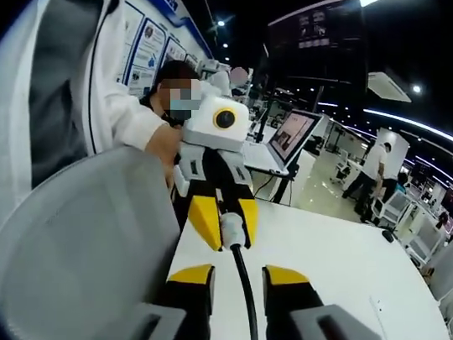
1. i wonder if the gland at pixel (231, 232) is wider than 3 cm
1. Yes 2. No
2.
